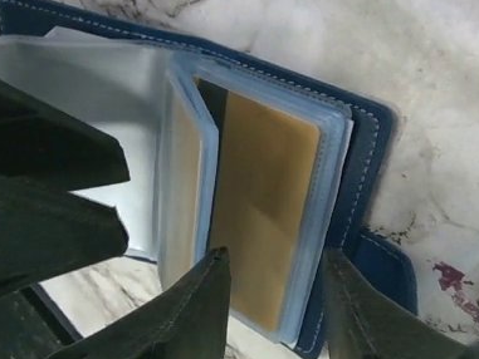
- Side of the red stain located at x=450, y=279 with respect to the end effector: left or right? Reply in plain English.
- Right, as far as I can tell.
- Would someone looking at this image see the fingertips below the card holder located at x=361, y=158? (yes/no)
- Yes.
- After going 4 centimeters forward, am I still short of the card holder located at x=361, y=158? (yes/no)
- No
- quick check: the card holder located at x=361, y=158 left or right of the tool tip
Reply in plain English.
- Right for the card holder located at x=361, y=158.
